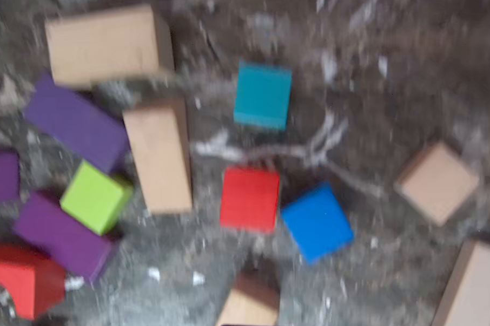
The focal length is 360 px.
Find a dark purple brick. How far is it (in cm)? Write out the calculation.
Location: (66, 116)
Edge pixels: (33, 93), (124, 156)
Size in the image = sqrt((124 - 33)^2 + (156 - 93)^2) = 111 px
Physical size ≈ 6.3 cm
Depth = focal length * physical size / size in the image = 360 * 6.3 / 111 = 20.4 cm
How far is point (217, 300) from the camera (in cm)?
23.2
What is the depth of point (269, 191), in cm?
19.1
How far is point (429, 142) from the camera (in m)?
0.211
